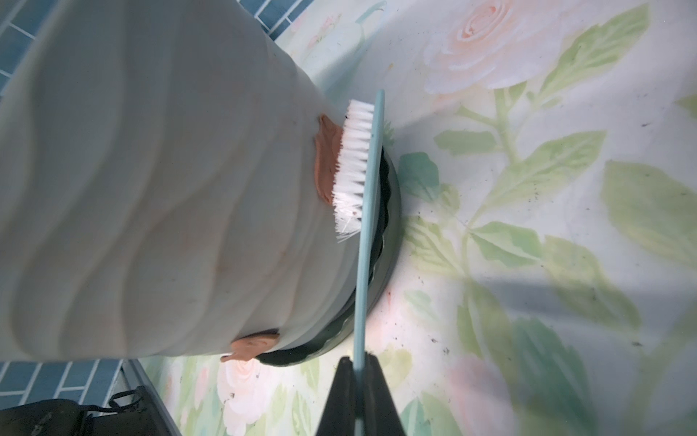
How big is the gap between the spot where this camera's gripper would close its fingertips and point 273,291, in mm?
57

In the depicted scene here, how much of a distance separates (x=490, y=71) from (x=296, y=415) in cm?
28.6

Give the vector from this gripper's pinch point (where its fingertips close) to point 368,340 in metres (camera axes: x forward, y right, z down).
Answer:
(0.079, 0.012, 0.026)

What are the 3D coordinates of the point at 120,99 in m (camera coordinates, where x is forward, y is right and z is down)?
(0.071, -0.067, -0.034)

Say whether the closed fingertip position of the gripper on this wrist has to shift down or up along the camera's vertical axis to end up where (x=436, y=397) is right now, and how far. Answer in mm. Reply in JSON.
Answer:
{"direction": "down", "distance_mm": 39}

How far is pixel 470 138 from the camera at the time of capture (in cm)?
17.2

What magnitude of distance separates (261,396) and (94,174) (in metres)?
0.228

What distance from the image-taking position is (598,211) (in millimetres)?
117

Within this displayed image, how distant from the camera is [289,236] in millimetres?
123

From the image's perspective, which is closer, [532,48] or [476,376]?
[476,376]

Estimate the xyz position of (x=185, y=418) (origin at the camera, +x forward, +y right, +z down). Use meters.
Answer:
(0.307, -0.209, 0.226)

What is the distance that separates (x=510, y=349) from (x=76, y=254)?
177 mm

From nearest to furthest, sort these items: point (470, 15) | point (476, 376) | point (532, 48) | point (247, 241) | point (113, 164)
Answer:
point (113, 164)
point (247, 241)
point (476, 376)
point (532, 48)
point (470, 15)

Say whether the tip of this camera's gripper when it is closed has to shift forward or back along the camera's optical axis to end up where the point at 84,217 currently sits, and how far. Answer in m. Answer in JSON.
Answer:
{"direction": "back", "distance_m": 0.023}

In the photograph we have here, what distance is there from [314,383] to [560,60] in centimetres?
26.6

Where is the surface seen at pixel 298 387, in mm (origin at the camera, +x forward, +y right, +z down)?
(203, -44, 125)

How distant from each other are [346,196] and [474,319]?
0.097 m

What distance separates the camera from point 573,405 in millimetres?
103

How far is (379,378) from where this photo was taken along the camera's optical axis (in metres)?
0.080

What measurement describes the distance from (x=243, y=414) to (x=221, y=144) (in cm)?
25.5

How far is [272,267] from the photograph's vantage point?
0.122m

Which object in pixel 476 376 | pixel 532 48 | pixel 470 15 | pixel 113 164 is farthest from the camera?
pixel 470 15

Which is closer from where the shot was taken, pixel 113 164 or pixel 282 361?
pixel 113 164

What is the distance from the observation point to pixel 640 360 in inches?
3.77

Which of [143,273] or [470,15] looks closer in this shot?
[143,273]

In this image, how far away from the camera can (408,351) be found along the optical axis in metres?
0.154

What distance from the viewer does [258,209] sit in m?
0.107
